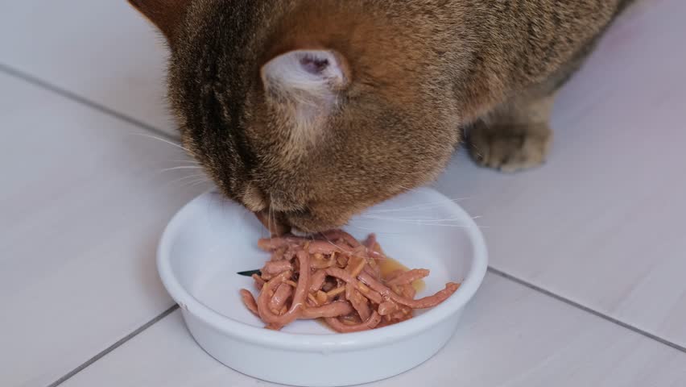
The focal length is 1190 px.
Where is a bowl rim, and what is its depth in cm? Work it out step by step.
Position in the image: (324, 339)
Edge pixels: (174, 298), (476, 291)
Span in the image = sqrt((476 - 174)^2 + (298 - 291)^2) = 302 px
True span: about 12.5 cm
Depth = focal length * true span / span in the image = 1190 * 12.5 / 302 = 49.3 cm
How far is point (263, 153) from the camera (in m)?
0.496
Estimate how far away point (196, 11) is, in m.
0.524
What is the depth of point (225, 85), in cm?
48.8
